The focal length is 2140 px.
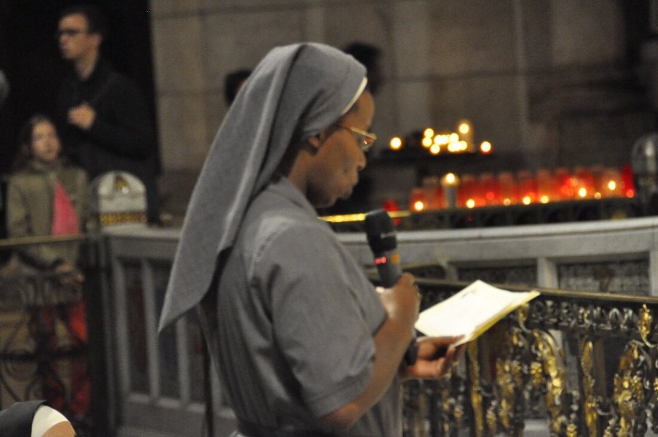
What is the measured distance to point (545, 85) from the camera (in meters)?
20.8

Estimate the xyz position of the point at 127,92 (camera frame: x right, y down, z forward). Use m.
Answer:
(-1.52, -0.95, 16.10)

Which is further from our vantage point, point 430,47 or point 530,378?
point 430,47

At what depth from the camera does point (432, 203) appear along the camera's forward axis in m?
16.6

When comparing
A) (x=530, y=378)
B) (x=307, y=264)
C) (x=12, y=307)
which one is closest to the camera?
(x=307, y=264)

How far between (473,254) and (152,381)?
3668 millimetres

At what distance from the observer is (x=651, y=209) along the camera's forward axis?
1304cm

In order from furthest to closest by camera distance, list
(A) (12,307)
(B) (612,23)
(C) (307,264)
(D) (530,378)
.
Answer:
1. (B) (612,23)
2. (A) (12,307)
3. (D) (530,378)
4. (C) (307,264)

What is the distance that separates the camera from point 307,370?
4059mm

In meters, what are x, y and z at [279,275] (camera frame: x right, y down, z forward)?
(-0.10, 0.11, 4.13)

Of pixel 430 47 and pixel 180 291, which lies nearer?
pixel 180 291

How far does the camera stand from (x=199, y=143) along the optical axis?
2122cm

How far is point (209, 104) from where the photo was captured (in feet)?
69.7

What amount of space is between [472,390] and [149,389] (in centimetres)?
460

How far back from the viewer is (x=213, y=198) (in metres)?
4.50

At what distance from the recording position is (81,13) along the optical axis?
16190mm

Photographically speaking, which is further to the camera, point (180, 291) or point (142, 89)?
point (142, 89)

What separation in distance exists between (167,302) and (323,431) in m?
0.52

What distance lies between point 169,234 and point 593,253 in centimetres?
372

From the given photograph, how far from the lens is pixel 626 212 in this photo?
13569 mm

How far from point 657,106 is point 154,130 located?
5.87 m

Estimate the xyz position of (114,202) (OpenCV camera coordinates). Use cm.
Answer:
(-137, -10, 1370)

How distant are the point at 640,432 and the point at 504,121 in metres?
13.7
